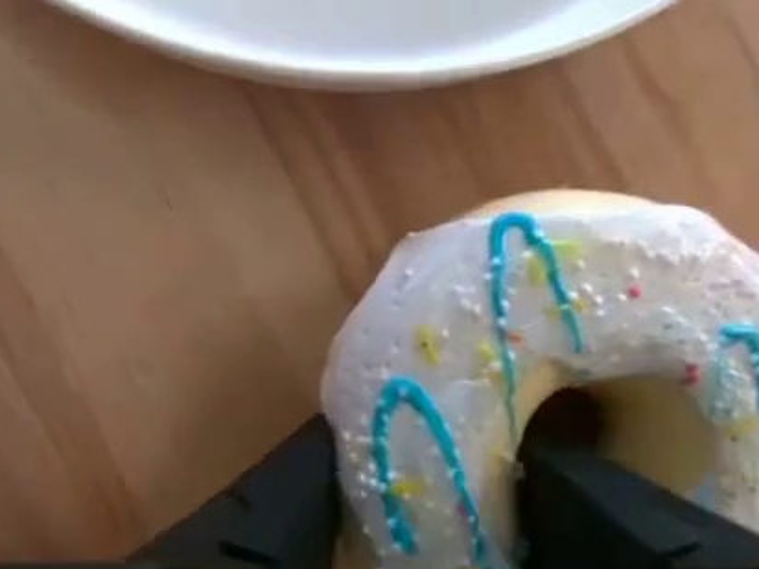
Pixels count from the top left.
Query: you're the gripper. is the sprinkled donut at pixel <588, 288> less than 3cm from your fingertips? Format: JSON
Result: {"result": false}
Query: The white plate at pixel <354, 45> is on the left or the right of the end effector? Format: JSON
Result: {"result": "left"}
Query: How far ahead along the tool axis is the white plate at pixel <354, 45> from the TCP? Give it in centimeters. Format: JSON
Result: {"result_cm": 1.0}
